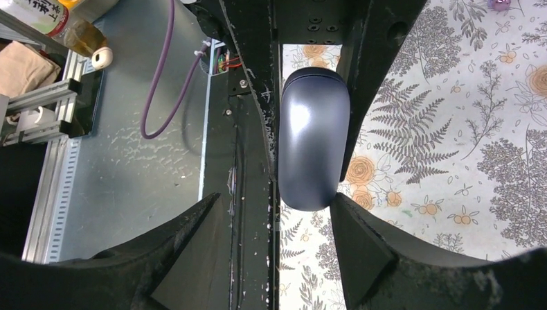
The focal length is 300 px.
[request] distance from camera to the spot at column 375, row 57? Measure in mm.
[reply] 116mm
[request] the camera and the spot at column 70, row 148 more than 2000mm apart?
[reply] No
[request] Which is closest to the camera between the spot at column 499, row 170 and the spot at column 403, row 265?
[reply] The spot at column 403, row 265
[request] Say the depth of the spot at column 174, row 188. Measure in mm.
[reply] 518mm
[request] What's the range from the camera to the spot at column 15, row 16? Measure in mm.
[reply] 592mm
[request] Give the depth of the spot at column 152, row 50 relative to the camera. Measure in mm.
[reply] 646mm
